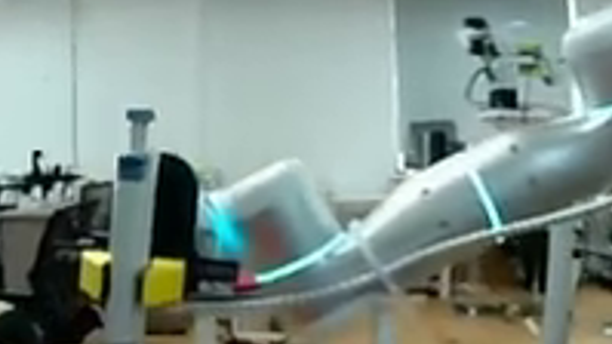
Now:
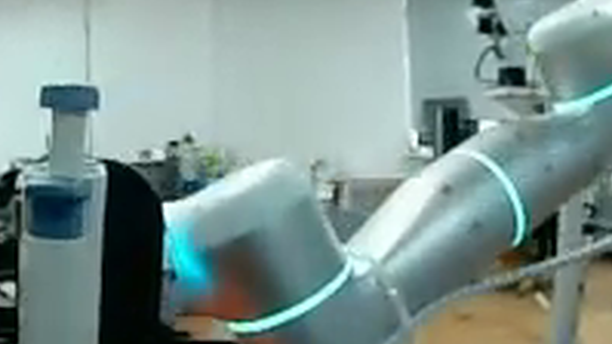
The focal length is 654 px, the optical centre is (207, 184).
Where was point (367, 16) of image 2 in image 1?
[354, 36]
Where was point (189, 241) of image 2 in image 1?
moved
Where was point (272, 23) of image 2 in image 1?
[259, 42]
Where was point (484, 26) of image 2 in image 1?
[476, 47]
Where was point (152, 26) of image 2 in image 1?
[139, 43]
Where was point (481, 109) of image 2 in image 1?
[470, 131]
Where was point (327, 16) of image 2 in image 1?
[315, 37]
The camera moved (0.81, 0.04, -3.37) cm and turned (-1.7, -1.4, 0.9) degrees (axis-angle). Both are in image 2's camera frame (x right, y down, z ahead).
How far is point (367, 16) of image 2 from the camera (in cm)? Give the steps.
Same point in image 1: (354, 36)
Lens distortion: too large to triangulate
Estimated depth ≈ 511.0 cm
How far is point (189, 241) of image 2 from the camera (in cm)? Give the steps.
Same point in image 1: it moved, so can't triangulate
Estimated depth ≈ 45.4 cm
